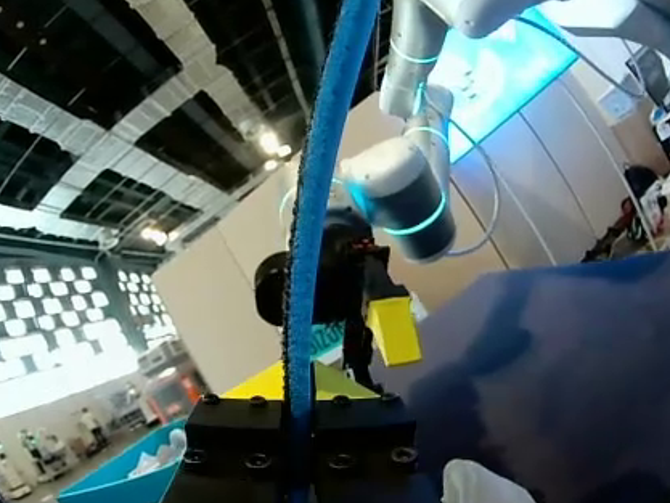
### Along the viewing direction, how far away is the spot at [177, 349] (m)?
Approximately 3.766 m.

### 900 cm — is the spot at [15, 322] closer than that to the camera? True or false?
true

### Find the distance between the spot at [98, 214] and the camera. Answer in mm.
6227 mm, roughly.

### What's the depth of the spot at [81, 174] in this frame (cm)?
Depth: 475.4 cm.

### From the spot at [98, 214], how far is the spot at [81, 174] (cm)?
About 173.0 cm, straight-line.

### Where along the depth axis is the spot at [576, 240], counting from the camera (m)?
Approximately 2.052 m.

